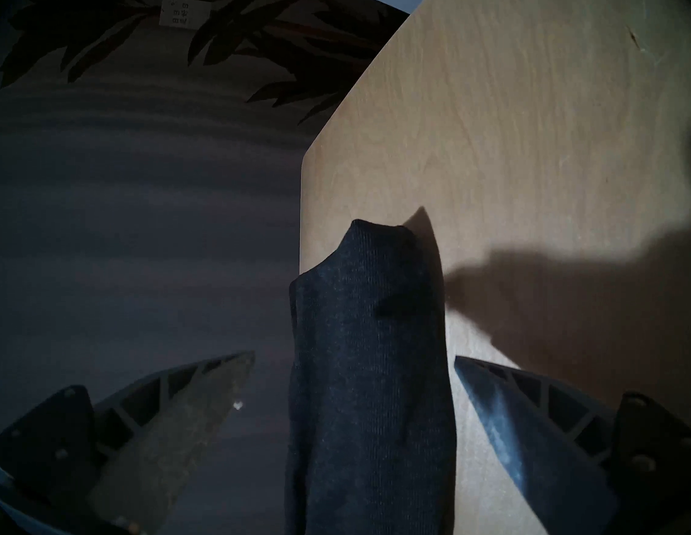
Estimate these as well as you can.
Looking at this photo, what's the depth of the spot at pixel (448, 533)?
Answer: 0.139 meters.
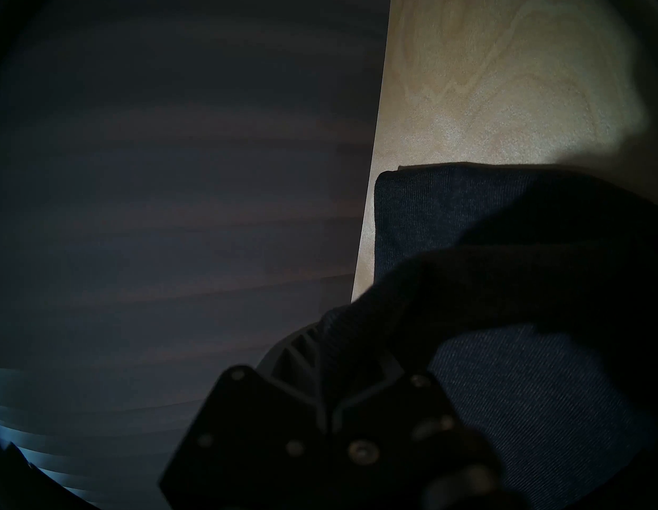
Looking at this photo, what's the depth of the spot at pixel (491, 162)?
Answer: 0.140 meters.
